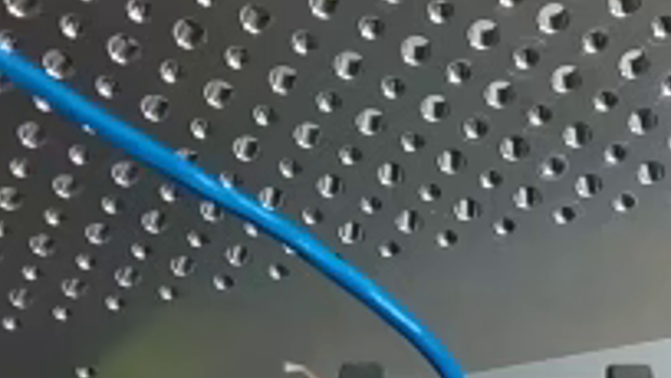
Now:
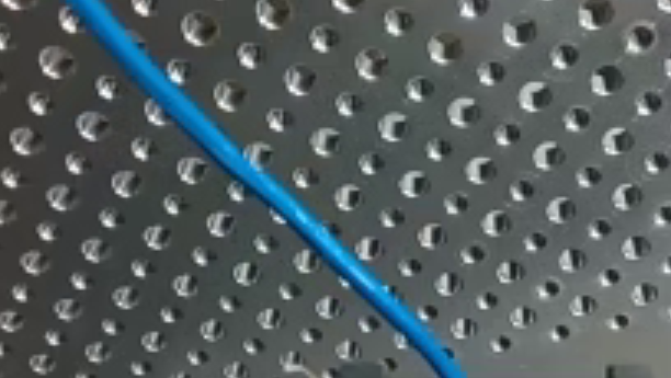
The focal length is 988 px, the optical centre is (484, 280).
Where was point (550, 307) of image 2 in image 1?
[555, 186]
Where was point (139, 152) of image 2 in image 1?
[135, 15]
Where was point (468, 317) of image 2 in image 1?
[472, 196]
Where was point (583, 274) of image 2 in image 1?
[589, 150]
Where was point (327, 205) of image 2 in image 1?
[327, 73]
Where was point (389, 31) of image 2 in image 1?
out of view
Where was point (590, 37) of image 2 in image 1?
out of view
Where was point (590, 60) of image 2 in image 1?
out of view
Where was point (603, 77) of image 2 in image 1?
out of view
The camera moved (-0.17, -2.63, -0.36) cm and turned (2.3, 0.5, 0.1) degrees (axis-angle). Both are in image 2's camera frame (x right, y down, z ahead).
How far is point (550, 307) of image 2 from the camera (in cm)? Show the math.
In image 1: (555, 186)
Lens distortion: small
Without the rotation = (555, 186) rotated by (-2.3, -0.5, -0.1) degrees = (546, 226)
Parallax in y = 226 - 307 = -81 px
Pixels from centre = 226 - 280 = -54 px
Depth = (focal length * move down - pixels from centre * move ahead) / parallax = (988 * (-2.63) - (-54) * (-0.36)) / (-81) = (-2598.44 - 19.44) / (-81) = -2617.88 / (-81) = 32.3 cm
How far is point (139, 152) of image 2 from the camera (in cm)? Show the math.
In image 1: (135, 15)
Lens distortion: small
Without the rotation = (135, 15) rotated by (-2.3, -0.5, -0.1) degrees = (128, 57)
Parallax in y = 57 - 152 = -95 px
Pixels from centre = 57 - 280 = -223 px
Depth = (focal length * move down - pixels from centre * move ahead) / parallax = (988 * (-2.63) - (-223) * (-0.36)) / (-95) = (-2598.44 - 80.28) / (-95) = -2678.72 / (-95) = 28.2 cm
